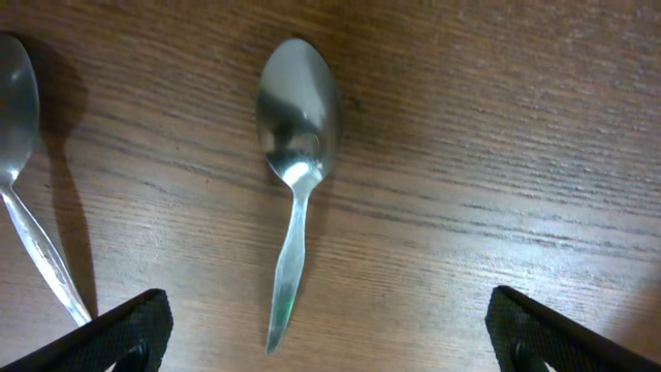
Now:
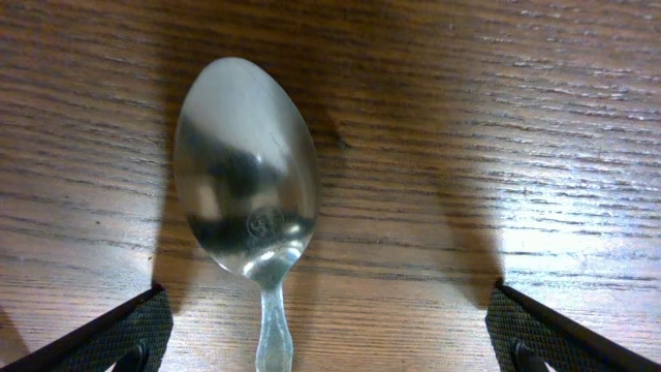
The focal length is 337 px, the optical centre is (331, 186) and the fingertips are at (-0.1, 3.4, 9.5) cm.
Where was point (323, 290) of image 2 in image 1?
[330, 223]
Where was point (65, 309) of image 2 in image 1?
[131, 219]
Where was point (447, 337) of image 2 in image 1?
[419, 276]
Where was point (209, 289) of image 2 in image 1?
[245, 213]
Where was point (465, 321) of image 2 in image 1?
[433, 263]
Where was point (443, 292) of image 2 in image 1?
[419, 234]
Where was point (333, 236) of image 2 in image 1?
[343, 177]
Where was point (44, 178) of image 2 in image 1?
[149, 109]
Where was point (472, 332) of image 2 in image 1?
[438, 273]
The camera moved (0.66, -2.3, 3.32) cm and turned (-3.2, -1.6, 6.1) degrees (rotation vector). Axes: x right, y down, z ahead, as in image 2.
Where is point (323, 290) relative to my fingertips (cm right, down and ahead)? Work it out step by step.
Match in image 1: (330, 223)
Lens distortion: small
Without the rotation = (330, 223) rotated by (3.2, 1.6, -6.1) degrees = (342, 203)
Disparity in y = 203 - 290 = -87 px
Pixels from centre = 203 - 186 = 17 px
Depth = (focal length * move down - pixels from centre * move ahead) / disparity = (337 * (-2.3) - 17 * 3.32) / (-87) = (-775.1 - 56.44) / (-87) = -831.54 / (-87) = 9.6 cm
Right of the camera = (x - centre x) * depth / focal length = (323 - 331) * 9.6 / 337 = -0.2 cm
Down from the camera = (y - centre y) * depth / focal length = (290 - 186) * 9.6 / 337 = 3.0 cm
Offset = (right, down, depth) - fingertips = (-0.2, 3.0, 9.6) - (-0.1, 3.4, 9.5) = (-0.1, -0.4, 0.1) cm
Between the fingers? yes
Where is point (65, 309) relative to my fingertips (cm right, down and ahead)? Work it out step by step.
Match in image 1: (131, 219)
Lens distortion: small
Without the rotation = (131, 219) rotated by (3.2, 1.6, -6.1) degrees = (148, 220)
Disparity in y = 220 - 309 = -89 px
Pixels from centre = 220 - 186 = 34 px
Depth = (focal length * move down - pixels from centre * move ahead) / disparity = (337 * (-2.3) - 34 * 3.32) / (-89) = (-775.1 - 112.88) / (-89) = -887.98 / (-89) = 10.0 cm
Right of the camera = (x - centre x) * depth / focal length = (65 - 331) * 10.0 / 337 = -7.9 cm
Down from the camera = (y - centre y) * depth / focal length = (309 - 186) * 10.0 / 337 = 3.6 cm
Offset = (right, down, depth) - fingertips = (-7.9, 3.6, 10.0) - (-0.1, 3.4, 9.5) = (-7.8, 0.2, 0.5) cm
Between the fingers? no
